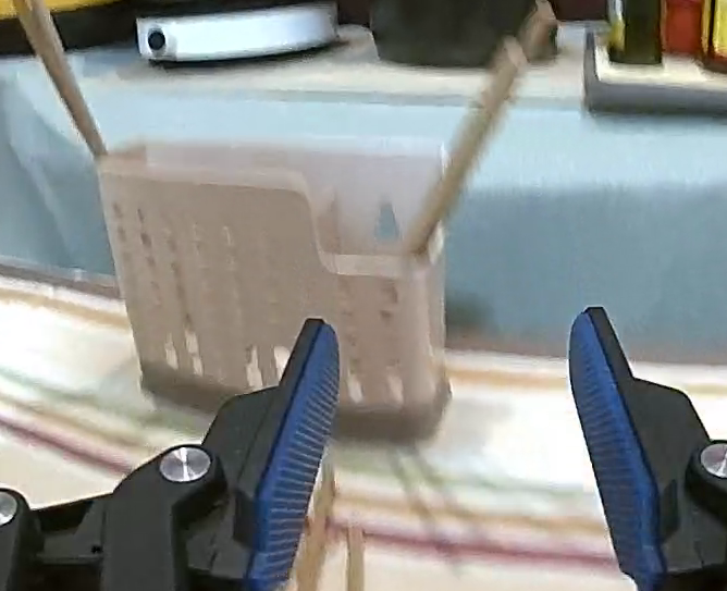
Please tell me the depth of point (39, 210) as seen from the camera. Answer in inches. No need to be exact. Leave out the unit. 28
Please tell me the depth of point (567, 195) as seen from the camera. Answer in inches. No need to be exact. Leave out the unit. 20
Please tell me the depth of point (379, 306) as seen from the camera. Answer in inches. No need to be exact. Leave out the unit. 13
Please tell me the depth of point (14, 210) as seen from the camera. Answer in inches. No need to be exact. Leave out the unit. 29
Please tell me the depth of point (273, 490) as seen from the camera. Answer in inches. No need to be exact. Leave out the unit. 3
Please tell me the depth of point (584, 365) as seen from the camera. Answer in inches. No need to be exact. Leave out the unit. 4
